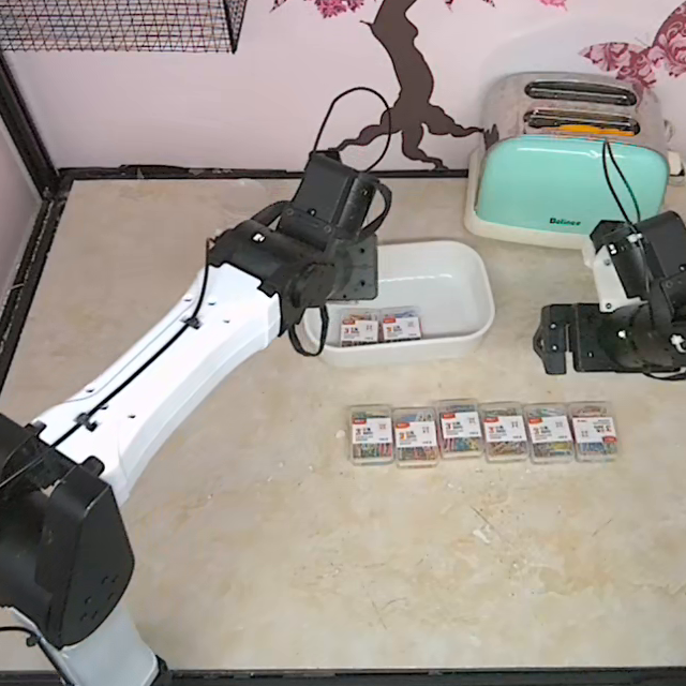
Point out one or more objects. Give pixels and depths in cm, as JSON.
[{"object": "paper clip box side-left", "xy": [417, 429], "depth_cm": 93.0}, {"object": "paper clip box", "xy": [595, 438], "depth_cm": 92.8}, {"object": "paper clip box", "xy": [551, 424], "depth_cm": 93.0}, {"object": "paper clip box", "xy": [459, 423], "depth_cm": 93.3}, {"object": "paper clip box", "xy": [371, 428], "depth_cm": 93.1}, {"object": "paper clip box", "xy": [506, 426], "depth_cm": 93.3}]
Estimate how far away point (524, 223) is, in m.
1.124
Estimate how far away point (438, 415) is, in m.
0.945
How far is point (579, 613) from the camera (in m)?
0.828
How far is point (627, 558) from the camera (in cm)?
86.0
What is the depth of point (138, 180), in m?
1.243
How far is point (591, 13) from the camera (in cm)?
106.8
